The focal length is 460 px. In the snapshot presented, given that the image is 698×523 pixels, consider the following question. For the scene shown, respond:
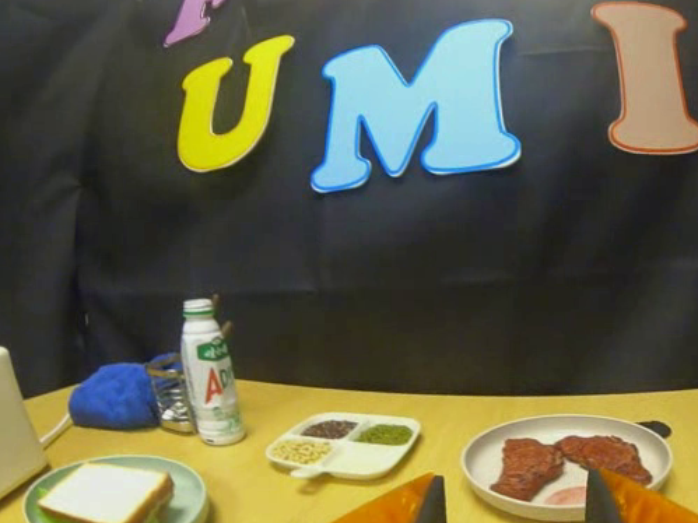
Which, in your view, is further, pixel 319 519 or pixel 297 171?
pixel 297 171

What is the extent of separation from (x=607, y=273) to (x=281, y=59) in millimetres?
774

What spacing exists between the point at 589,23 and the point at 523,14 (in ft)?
0.362

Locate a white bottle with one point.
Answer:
(210, 374)

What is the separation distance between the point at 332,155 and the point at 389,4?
1.179 ft

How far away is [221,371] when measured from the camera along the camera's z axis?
56.0cm

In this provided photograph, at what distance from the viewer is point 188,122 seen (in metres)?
0.975

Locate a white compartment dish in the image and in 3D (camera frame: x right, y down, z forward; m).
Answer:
[346, 446], at (-0.016, 0.237, 0.487)

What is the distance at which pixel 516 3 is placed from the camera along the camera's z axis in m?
0.630

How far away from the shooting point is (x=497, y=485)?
1.125ft

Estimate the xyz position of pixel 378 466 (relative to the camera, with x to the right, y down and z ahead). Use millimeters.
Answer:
(16, 240, 433)

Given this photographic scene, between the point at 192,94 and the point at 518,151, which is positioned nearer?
the point at 518,151

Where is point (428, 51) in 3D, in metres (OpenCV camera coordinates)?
(0.102, -0.405, 0.691)

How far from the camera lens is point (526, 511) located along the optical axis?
0.283 m

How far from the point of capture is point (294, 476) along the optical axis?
418 mm

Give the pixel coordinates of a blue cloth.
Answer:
[114, 397]

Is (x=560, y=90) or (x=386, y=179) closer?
(x=560, y=90)

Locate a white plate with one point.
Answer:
(493,455)

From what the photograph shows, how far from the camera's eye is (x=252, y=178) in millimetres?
861

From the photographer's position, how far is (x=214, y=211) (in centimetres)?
90.6

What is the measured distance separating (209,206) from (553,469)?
2.675ft
